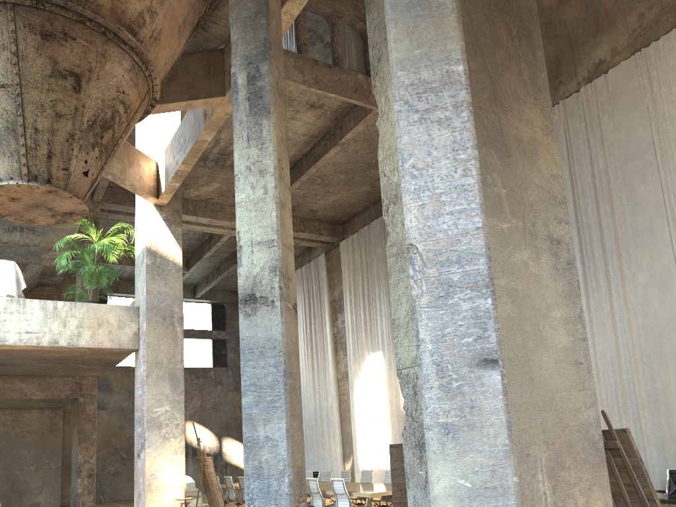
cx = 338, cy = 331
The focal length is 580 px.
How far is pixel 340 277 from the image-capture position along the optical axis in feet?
68.0

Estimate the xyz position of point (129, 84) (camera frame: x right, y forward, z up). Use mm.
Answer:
(-1766, 4904, 2094)

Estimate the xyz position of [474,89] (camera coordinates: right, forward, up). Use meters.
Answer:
(0.86, 3.66, 1.53)

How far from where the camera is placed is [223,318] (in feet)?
91.5

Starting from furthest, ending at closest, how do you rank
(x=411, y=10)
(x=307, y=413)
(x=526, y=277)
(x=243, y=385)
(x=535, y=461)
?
(x=307, y=413)
(x=243, y=385)
(x=526, y=277)
(x=535, y=461)
(x=411, y=10)

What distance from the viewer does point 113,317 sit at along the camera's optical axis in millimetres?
9297

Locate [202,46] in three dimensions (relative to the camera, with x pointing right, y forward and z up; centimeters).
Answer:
(-162, 693, 341)

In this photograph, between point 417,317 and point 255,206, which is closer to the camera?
point 417,317

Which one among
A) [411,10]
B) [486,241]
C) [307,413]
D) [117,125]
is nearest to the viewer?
[486,241]

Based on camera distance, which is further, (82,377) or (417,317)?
(82,377)

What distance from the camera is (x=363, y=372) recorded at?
18919 millimetres

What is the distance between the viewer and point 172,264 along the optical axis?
31.4 ft

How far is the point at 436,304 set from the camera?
7.53 feet

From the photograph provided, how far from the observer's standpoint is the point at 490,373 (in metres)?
2.20

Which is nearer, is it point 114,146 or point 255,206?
point 255,206

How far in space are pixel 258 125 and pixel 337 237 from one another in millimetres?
16494

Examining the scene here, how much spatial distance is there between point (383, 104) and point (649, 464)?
9473 mm

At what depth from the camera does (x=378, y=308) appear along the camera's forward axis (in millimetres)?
18331

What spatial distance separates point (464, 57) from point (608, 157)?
35.2ft

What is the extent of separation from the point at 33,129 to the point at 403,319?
3196 mm

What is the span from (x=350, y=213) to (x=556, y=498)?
17.3 meters

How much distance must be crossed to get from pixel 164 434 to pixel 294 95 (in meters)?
8.20

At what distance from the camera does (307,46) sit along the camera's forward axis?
12023 millimetres
